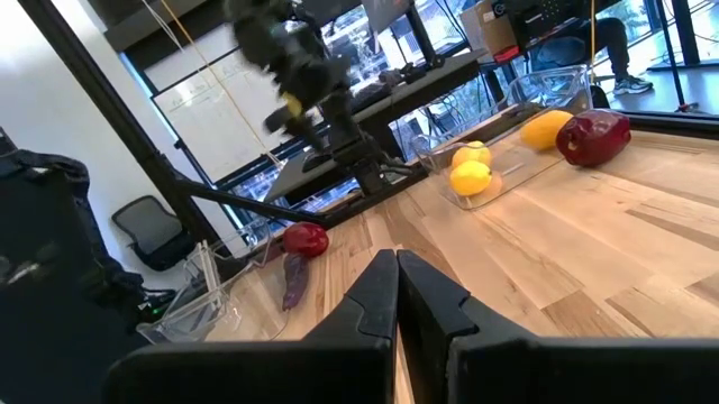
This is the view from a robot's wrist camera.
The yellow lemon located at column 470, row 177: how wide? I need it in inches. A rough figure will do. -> 2 inches.
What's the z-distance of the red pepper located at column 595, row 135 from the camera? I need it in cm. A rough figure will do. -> 45 centimeters.
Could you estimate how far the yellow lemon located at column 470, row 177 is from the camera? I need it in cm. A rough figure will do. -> 54 centimeters.
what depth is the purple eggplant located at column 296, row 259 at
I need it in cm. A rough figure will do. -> 66 centimeters.
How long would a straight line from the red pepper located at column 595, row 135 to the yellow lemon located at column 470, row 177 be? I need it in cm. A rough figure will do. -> 17 centimeters.
